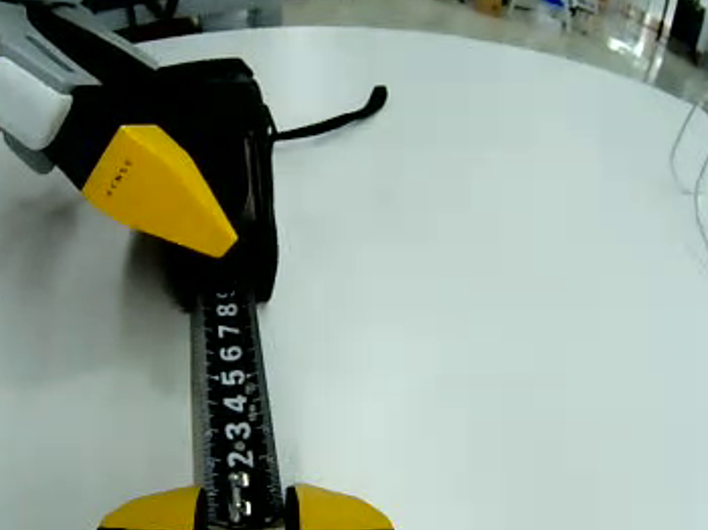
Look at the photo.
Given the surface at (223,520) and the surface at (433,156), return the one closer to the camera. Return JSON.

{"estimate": "surface at (223,520)"}

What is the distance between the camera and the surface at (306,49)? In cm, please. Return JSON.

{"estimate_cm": 39.4}

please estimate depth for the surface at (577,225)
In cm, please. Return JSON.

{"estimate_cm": 25.5}

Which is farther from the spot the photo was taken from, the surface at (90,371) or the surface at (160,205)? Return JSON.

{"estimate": "surface at (90,371)"}

